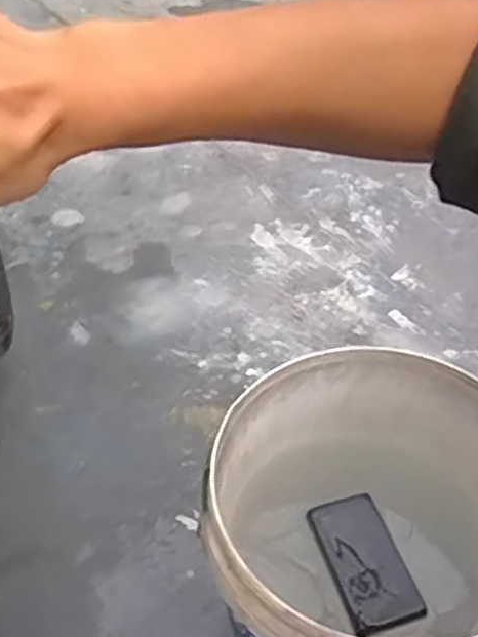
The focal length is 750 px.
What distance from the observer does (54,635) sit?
2.925 feet

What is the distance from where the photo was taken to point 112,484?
106.7 centimetres

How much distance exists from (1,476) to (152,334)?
0.351 metres

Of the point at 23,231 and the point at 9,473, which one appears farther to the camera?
the point at 23,231

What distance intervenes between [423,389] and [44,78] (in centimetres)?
55.1

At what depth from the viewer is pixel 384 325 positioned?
51.43 inches

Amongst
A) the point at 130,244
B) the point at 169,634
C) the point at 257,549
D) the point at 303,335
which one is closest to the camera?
the point at 257,549

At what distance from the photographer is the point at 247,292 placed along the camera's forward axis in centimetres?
136.7

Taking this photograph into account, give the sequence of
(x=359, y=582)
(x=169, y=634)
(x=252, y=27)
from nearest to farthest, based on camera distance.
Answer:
(x=252, y=27) → (x=359, y=582) → (x=169, y=634)

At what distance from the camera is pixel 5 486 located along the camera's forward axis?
41.16 inches

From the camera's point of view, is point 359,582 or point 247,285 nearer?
point 359,582

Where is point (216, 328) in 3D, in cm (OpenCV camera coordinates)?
(-3.8, 1.8, 128.9)

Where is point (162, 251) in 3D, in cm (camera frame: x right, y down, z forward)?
(-14.3, -12.5, 140.9)

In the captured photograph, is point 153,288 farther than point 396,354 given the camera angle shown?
Yes

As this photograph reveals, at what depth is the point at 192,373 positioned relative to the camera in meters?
1.214

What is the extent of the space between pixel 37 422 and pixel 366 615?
2.120 ft

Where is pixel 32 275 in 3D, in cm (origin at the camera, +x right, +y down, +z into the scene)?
(-37.4, -7.8, 136.5)

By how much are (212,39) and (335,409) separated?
1.811 ft

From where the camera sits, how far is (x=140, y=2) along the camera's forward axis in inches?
90.13

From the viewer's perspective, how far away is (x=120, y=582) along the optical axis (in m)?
0.943

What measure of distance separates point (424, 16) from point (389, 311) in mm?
1025

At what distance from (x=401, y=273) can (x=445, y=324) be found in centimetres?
13.8

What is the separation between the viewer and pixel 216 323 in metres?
1.301
